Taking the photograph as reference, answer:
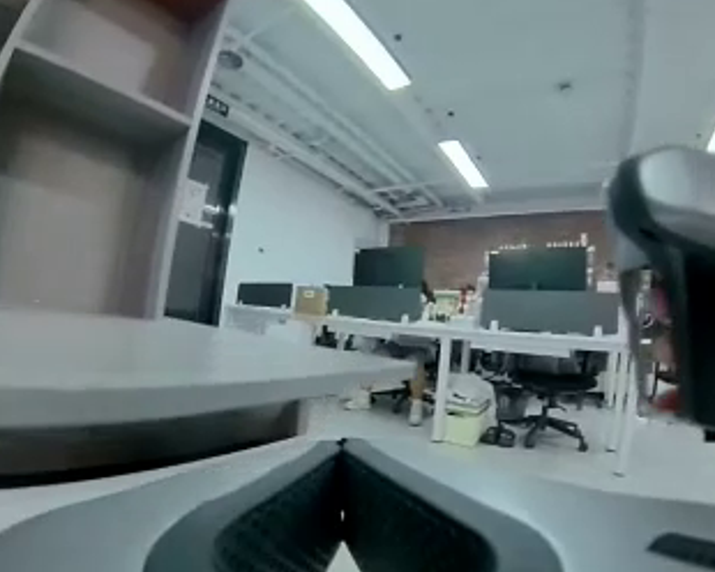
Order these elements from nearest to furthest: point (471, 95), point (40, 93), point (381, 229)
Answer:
point (40, 93) < point (471, 95) < point (381, 229)

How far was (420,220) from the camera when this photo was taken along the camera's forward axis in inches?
214.60

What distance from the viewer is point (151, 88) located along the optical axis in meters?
0.488

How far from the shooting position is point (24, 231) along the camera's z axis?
13.84 inches

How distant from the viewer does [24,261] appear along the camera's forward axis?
35.3cm

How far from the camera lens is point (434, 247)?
17.338ft

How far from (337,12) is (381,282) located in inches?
73.93

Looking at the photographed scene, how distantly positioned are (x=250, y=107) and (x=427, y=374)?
129.86 inches

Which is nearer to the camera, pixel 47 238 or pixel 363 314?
pixel 47 238

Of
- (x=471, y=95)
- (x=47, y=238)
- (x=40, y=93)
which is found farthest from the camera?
(x=471, y=95)

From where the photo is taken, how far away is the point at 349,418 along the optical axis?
2.611m

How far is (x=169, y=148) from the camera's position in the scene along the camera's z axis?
46.3cm

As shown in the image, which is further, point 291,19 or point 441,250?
point 441,250

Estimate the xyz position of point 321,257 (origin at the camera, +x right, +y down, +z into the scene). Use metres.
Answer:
(-0.482, -0.392, 4.653)

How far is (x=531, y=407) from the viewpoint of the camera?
2991mm

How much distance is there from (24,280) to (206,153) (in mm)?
3529

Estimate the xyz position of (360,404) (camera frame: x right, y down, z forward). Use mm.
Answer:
(34, 1035, 2936)

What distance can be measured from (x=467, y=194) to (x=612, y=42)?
10.092ft

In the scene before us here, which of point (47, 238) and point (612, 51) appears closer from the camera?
point (47, 238)

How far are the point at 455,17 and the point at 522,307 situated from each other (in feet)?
6.856

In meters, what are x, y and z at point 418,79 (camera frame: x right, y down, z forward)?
(0.564, -1.859, 2.843)

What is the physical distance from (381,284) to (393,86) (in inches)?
59.31

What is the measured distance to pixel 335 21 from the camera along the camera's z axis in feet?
5.811
